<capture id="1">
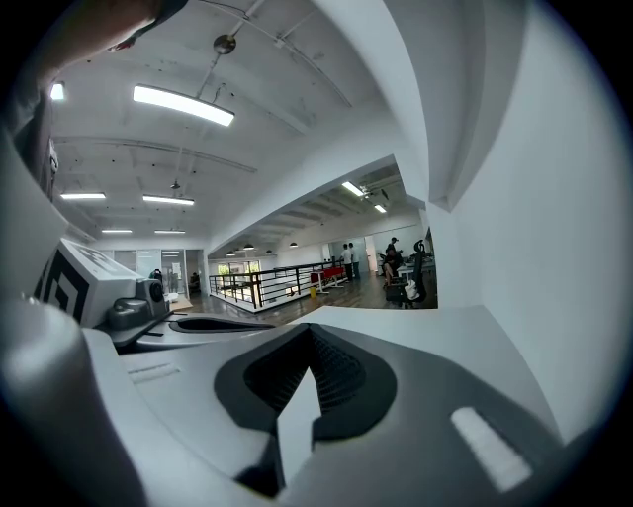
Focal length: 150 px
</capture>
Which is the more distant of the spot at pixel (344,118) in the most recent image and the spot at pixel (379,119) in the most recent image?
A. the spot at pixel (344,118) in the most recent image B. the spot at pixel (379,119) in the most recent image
A.
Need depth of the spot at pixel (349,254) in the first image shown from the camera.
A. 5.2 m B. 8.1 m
A.
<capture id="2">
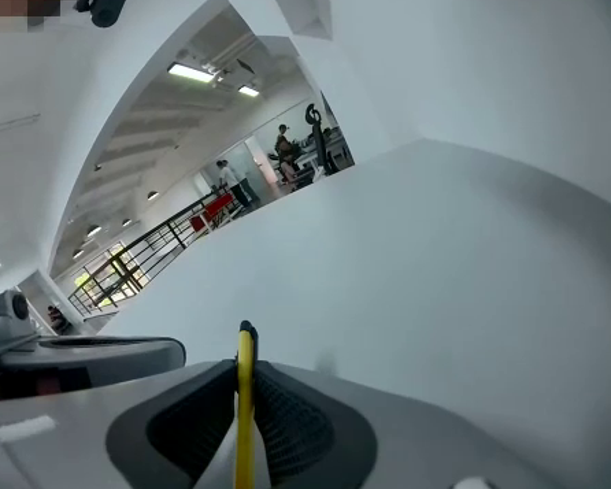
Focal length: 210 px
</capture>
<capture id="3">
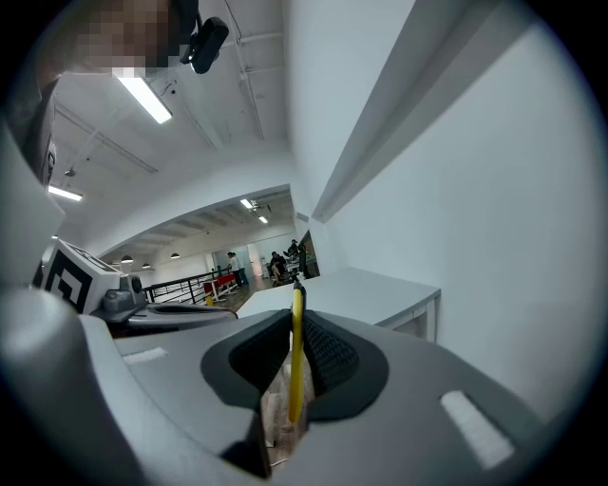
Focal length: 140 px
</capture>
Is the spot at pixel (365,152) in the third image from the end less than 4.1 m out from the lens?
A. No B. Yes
B.
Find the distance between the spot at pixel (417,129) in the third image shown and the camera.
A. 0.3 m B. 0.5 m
A.
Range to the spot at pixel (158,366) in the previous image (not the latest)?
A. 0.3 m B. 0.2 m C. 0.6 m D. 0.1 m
D.
